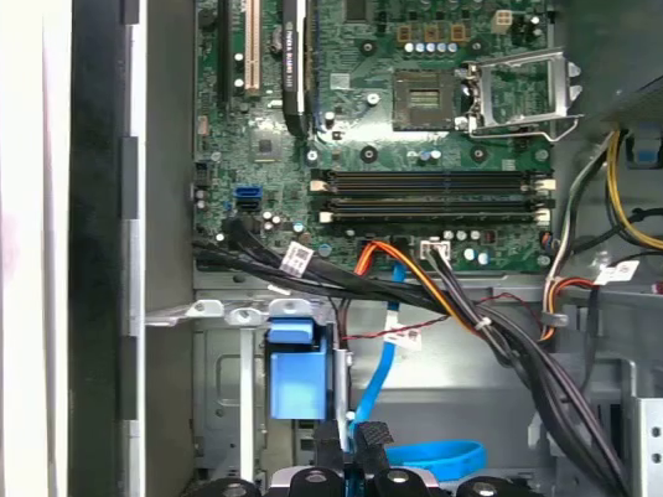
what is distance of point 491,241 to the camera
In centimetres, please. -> 33.1 cm or so.
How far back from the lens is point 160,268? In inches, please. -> It's roughly 9.9 in from the lens.
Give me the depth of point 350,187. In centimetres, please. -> Maybe 33.0 cm.
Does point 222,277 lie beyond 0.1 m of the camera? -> yes
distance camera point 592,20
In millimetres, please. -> It's about 301 mm away.
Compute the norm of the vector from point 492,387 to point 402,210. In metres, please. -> That's roughly 0.144 m.
